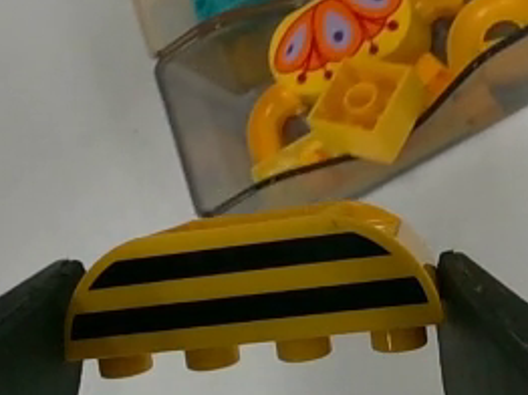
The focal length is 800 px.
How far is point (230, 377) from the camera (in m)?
0.364
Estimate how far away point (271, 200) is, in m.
0.318
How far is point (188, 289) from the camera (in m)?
0.128
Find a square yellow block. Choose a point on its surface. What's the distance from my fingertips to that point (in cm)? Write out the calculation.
Where the fingertips would meet: at (262, 274), depth ≈ 14.9 cm
Square yellow block: at (363, 115), depth ≈ 29.4 cm
Forward = object depth - fingertip depth = 29.4 - 14.9 = 14.5 cm
Right of the fingertips ≈ 3.2 cm
Down from the fingertips ≈ -4.0 cm
Distance = sqrt(forward^2 + right^2 + down^2) = sqrt(14.5^2 + 3.2^2 + (-4.0)^2) = 15.4 cm
